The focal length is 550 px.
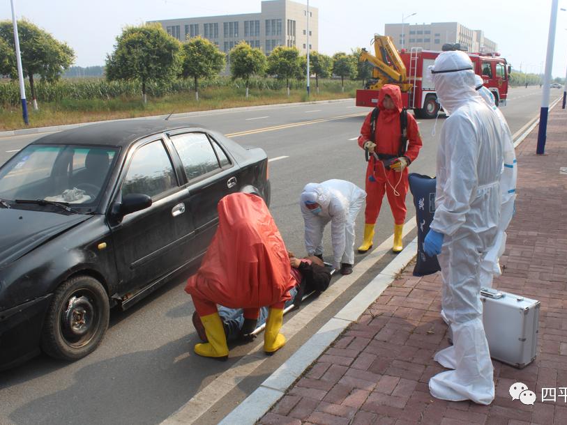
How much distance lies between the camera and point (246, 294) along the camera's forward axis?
3.68m

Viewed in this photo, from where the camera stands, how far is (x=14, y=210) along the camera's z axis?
14.0 ft

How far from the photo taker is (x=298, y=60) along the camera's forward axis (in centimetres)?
5124

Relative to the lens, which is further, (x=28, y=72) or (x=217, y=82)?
(x=217, y=82)

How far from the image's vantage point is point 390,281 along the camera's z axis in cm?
523

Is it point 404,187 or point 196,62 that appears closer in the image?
point 404,187

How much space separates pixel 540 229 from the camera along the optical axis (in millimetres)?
6940

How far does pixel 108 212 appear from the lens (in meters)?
4.26

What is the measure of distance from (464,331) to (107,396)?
7.40 feet

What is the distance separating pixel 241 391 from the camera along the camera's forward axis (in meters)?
3.56

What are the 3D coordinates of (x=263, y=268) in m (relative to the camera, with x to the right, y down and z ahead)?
(-0.13, 0.37, 3.65)

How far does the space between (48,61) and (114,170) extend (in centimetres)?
2511

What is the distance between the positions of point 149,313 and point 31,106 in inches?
1058

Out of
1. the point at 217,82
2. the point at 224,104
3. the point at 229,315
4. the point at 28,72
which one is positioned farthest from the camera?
the point at 217,82

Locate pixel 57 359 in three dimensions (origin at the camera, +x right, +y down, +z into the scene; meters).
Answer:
(-1.58, 1.03, 3.86)

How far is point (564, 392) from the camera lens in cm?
332

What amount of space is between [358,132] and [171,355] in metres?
16.0

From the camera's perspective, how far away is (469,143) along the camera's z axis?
308 cm

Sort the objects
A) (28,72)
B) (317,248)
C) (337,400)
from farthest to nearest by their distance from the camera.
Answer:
1. (28,72)
2. (317,248)
3. (337,400)

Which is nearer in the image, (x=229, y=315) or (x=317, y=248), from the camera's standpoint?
(x=229, y=315)

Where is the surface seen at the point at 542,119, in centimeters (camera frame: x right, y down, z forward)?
(645, -231, 1362)

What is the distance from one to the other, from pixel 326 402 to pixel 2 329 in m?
2.03

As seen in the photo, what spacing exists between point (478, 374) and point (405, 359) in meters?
0.65
